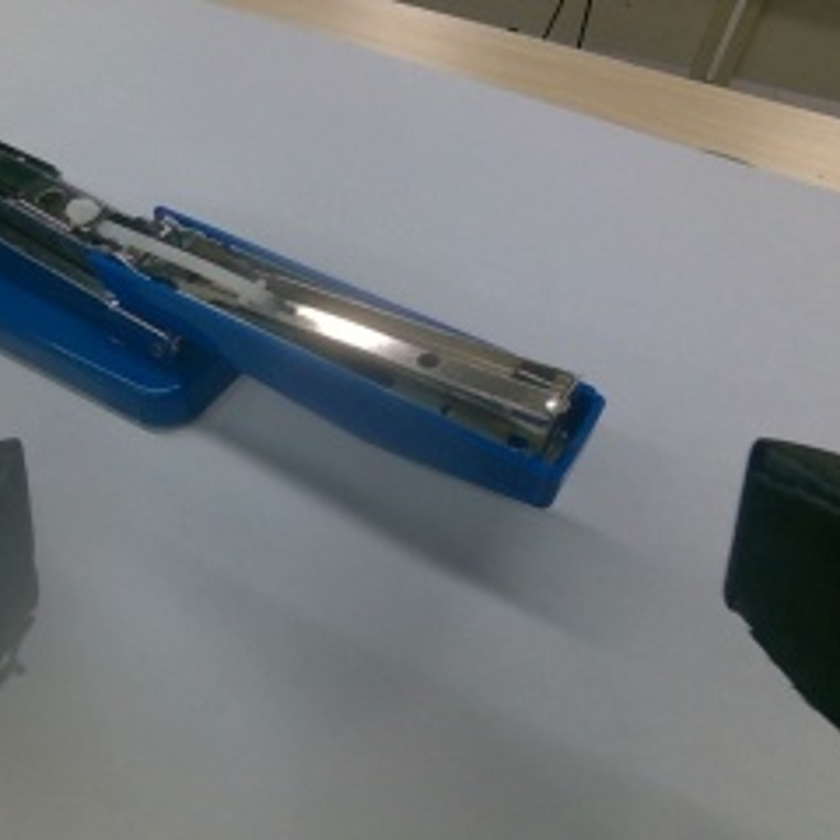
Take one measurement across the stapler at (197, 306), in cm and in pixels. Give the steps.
Actual span ≈ 4.8 cm
Endpoints: (147, 423), (230, 234)
Span in the image = √((230 - 147)² + (423 - 234)²) = 206 px
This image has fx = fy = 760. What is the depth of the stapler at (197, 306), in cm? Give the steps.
Distance from the camera = focal length × actual span / span in the image = 760 × 4.8 / 206 = 17.7 cm
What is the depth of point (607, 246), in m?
0.23
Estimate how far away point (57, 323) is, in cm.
18.9
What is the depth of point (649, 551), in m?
0.16
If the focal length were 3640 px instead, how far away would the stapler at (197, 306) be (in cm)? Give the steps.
Distance from the camera = focal length × actual span / span in the image = 3640 × 4.8 / 206 = 84.8 cm
